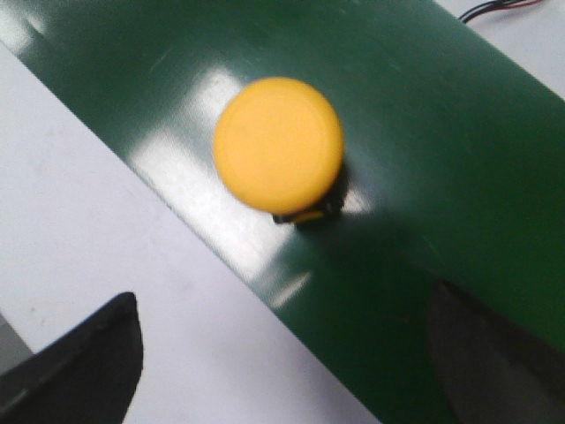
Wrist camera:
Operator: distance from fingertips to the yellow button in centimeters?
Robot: Around 5.3 cm, I'd say.
